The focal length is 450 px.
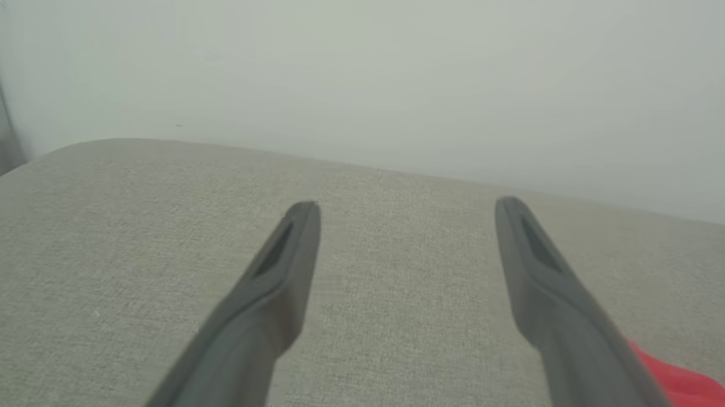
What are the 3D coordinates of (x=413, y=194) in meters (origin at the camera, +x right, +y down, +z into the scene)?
(0.051, -0.010, 0.446)

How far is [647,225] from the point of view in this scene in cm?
42.4

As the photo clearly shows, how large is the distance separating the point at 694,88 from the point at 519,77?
0.809 feet

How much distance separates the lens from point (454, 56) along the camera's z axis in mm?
591

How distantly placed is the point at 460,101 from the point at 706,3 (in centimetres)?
34.4

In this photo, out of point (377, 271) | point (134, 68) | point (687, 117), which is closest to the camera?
point (377, 271)

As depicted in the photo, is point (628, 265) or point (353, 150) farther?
point (353, 150)

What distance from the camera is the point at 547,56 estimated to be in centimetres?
56.8

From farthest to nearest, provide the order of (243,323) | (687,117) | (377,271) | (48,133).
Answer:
(48,133)
(687,117)
(377,271)
(243,323)

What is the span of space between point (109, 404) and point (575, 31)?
603 millimetres

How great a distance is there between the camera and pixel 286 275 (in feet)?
0.278

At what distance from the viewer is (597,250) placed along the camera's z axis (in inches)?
14.72

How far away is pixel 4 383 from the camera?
24.7 centimetres

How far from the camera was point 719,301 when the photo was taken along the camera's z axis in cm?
32.2

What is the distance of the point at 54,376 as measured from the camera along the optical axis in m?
0.251

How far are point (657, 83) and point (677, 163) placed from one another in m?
0.136

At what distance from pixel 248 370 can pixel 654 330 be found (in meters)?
0.321

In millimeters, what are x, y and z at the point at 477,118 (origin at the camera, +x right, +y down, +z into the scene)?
(167, -126, 630)

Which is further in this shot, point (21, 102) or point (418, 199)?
point (21, 102)

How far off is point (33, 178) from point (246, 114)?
1.008 ft

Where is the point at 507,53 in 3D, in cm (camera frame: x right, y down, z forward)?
(19.6, -20.5, 57.6)

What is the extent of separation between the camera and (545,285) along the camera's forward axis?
0.076m

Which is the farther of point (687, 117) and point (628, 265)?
point (687, 117)
